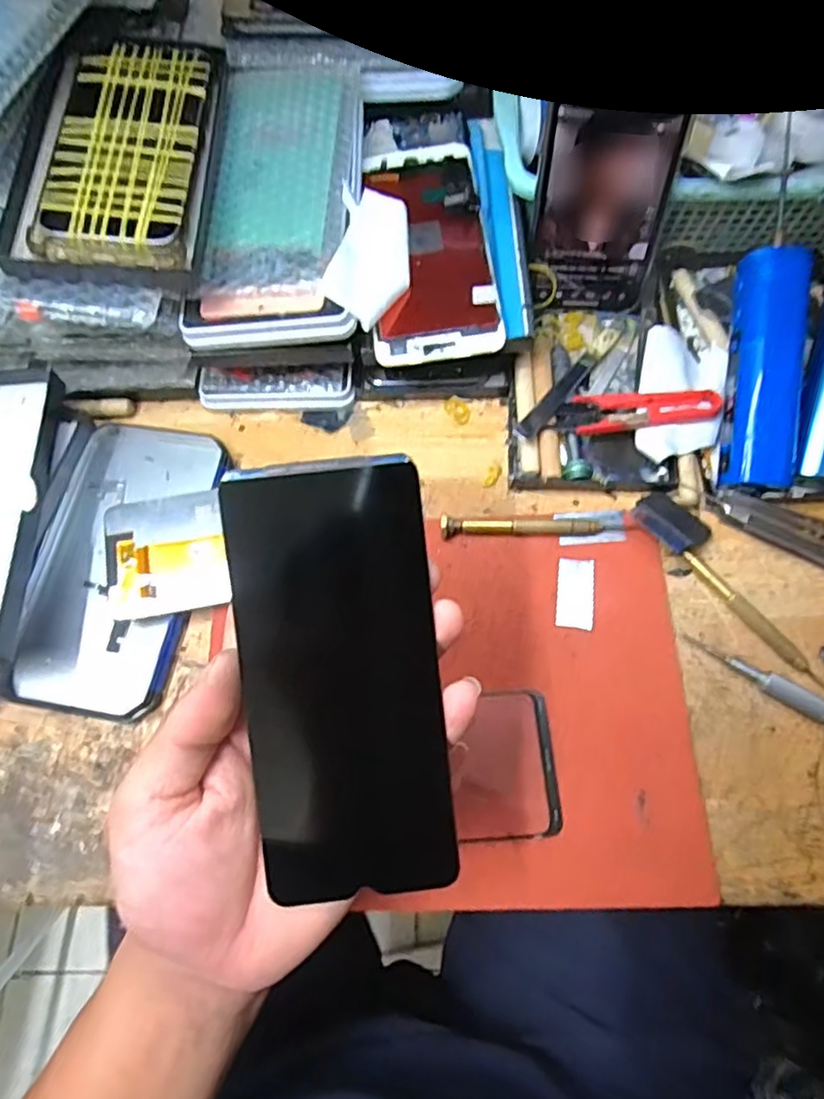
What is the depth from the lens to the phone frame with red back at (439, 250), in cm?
39.0
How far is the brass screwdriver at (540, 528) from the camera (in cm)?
36.7
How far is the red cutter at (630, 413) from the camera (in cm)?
38.3
